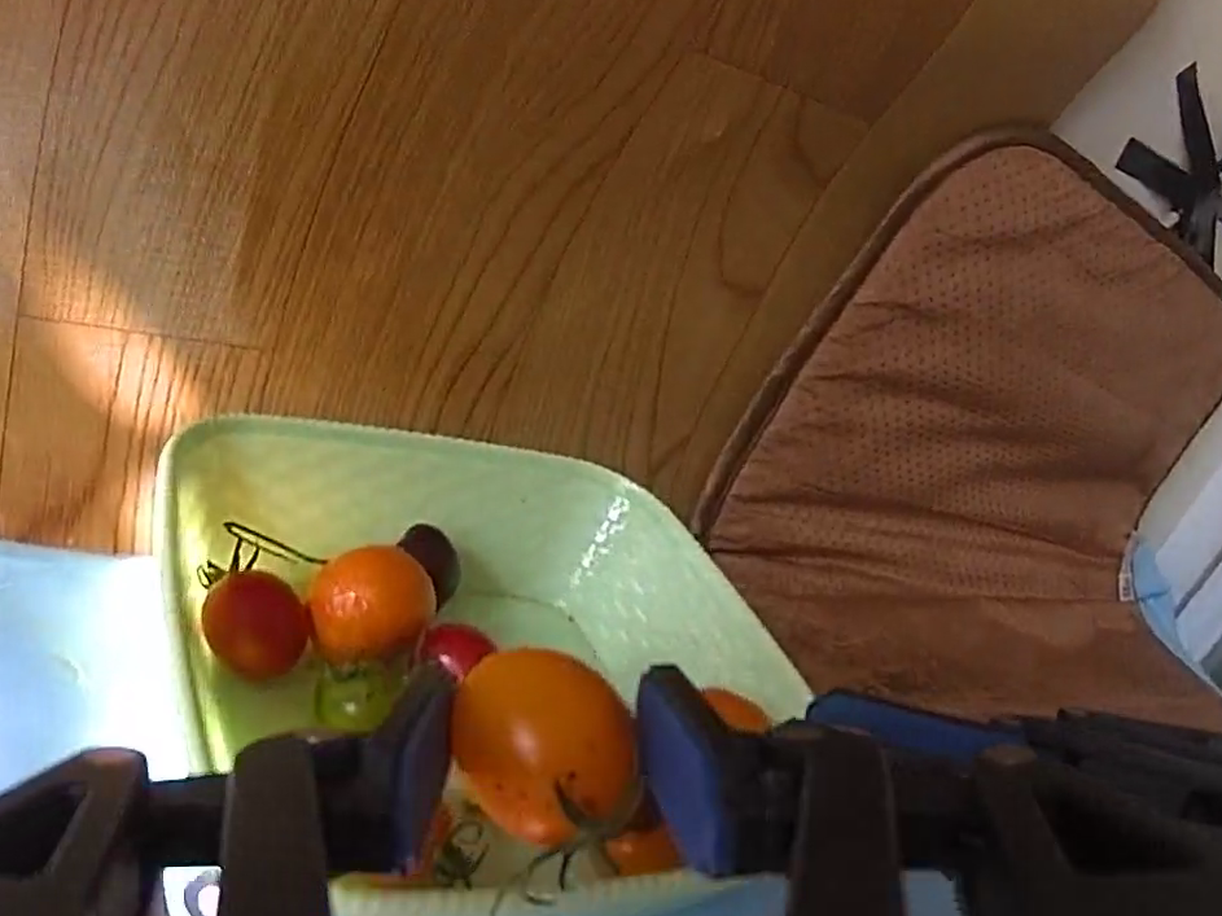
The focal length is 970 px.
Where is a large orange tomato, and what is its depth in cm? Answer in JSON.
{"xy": [544, 740], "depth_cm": 14.4}
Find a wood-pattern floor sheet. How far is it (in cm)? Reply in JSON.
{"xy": [277, 29], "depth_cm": 24.2}
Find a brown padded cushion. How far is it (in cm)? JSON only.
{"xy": [964, 458], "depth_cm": 45.4}
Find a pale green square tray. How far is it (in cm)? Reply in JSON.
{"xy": [613, 522], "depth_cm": 34.1}
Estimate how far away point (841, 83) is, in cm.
30.7
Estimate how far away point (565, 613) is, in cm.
34.7
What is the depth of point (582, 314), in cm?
35.3
